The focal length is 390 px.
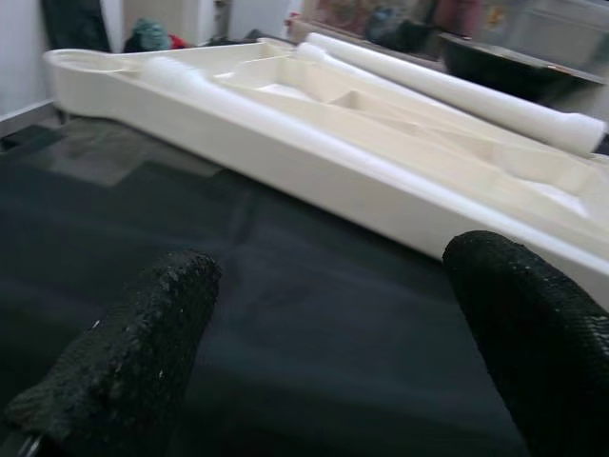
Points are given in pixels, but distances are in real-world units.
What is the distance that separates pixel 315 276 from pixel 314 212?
6.5 centimetres

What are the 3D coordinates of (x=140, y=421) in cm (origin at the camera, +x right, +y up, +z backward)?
(-2.7, -3.1, -6.2)

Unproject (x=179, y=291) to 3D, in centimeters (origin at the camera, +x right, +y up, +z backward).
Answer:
(-2.6, -1.3, -7.7)

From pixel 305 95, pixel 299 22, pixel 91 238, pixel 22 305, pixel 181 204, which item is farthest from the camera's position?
pixel 299 22

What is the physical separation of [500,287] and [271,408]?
0.101m

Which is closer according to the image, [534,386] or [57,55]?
[534,386]

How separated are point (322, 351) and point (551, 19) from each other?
3.470ft

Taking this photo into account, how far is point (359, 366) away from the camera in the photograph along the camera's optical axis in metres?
0.167

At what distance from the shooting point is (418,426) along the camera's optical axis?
149 millimetres

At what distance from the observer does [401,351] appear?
179 mm

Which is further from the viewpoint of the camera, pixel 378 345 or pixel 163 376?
pixel 378 345

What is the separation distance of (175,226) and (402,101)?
313 mm

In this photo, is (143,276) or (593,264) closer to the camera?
(143,276)

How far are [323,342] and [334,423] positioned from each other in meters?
0.036

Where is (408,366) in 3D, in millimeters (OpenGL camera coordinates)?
(45, -61, -172)

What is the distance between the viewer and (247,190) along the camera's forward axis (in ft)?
0.880

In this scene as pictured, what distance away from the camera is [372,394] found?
0.157 m

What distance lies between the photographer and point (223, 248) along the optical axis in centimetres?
21.4

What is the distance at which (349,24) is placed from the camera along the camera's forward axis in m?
1.231

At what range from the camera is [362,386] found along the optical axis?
0.523 ft

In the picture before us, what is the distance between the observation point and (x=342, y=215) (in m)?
0.254

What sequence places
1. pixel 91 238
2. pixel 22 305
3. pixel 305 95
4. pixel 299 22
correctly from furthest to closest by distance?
pixel 299 22 → pixel 305 95 → pixel 91 238 → pixel 22 305

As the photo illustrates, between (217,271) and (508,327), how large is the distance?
0.231ft
